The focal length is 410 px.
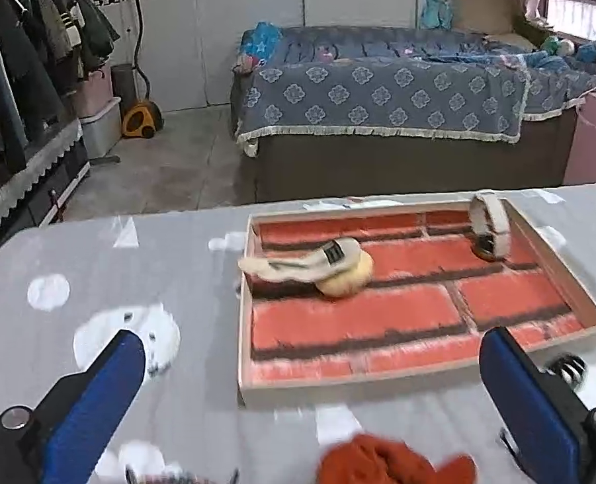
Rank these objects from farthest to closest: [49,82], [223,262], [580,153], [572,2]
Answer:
[572,2] > [580,153] > [49,82] > [223,262]

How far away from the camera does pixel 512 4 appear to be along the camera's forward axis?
2.888 metres

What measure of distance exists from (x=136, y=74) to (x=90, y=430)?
11.411 feet

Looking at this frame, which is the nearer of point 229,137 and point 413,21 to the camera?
point 229,137

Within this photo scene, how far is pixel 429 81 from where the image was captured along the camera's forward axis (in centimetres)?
154.9

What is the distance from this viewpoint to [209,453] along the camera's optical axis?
26.5 cm

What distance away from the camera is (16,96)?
1.431 metres

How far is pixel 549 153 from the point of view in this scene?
1783 millimetres

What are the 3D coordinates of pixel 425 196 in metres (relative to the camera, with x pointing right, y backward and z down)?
(0.180, -0.556, -0.064)

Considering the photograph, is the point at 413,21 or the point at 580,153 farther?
the point at 413,21

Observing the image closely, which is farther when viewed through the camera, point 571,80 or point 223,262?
point 571,80

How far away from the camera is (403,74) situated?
152.7 centimetres

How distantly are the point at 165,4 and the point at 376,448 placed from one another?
3.600 m

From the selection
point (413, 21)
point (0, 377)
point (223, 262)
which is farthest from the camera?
point (413, 21)

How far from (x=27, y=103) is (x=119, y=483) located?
1834 mm

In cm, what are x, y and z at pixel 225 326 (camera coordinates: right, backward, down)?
(-6.7, -37.1, 7.9)

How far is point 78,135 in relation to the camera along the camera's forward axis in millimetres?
2268

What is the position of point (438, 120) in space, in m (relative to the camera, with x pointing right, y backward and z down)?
(0.607, -1.637, -0.523)

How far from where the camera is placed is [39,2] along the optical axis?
150.9 centimetres

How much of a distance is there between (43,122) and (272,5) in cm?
215.4

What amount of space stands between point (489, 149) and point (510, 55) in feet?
3.766

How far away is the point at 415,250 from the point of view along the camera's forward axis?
1.481 ft

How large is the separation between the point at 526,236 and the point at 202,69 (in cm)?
337.1
